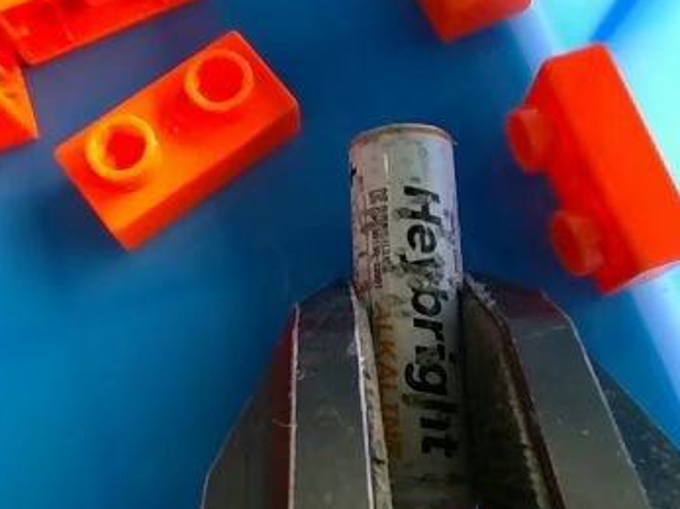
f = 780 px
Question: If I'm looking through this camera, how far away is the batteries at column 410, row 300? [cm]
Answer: 9.1 cm

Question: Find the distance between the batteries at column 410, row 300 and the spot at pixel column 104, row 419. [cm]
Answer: 4.6 cm

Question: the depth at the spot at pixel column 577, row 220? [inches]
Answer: 4.2 in

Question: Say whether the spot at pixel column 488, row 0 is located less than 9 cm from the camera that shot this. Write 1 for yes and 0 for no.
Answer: 0

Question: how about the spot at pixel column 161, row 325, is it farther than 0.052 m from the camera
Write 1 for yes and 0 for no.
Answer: 1

